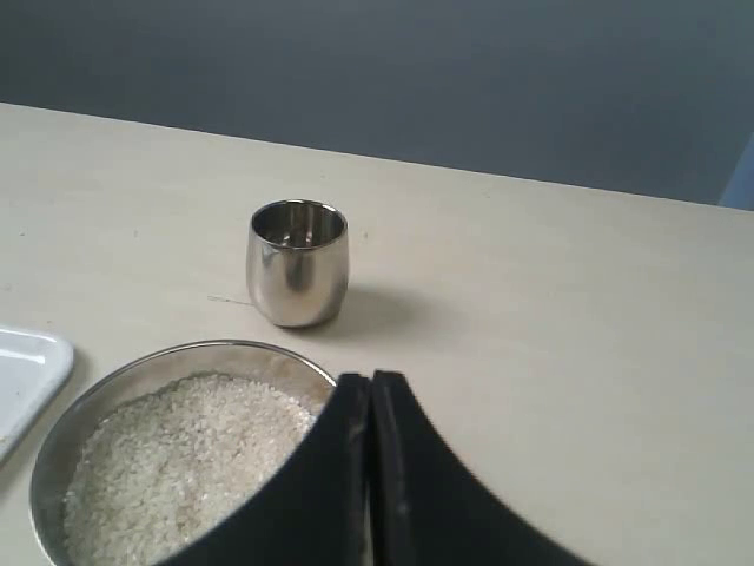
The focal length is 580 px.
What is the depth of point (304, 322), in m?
0.405
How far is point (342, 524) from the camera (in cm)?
6.7
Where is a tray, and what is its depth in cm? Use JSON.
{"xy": [27, 366], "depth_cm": 36.9}
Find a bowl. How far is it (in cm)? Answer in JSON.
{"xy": [70, 435], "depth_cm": 26.4}
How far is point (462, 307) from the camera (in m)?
0.463
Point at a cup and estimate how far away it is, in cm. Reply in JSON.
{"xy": [297, 261], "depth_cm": 37.7}
